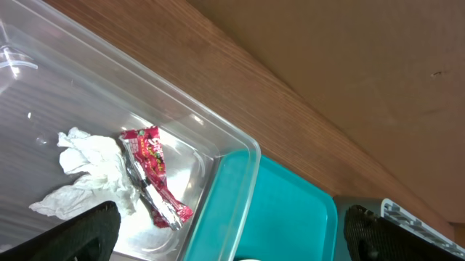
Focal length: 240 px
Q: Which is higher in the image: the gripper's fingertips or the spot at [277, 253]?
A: The gripper's fingertips are higher in the image.
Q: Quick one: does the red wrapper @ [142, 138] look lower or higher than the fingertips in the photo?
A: The red wrapper @ [142, 138] is higher in the photo.
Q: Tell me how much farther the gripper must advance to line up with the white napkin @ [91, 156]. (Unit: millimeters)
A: Looks like 157 mm.
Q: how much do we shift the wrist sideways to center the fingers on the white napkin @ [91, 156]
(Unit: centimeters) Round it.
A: Probably 16 cm left.
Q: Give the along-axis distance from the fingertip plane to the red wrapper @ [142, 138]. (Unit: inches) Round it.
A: The red wrapper @ [142, 138]: 7 in.
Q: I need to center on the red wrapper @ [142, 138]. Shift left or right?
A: Going by the photo, left.
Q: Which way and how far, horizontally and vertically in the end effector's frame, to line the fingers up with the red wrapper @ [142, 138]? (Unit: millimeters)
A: Move 113 mm left and 65 mm down.
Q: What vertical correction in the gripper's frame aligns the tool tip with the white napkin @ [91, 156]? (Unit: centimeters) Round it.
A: Go 7 cm down.
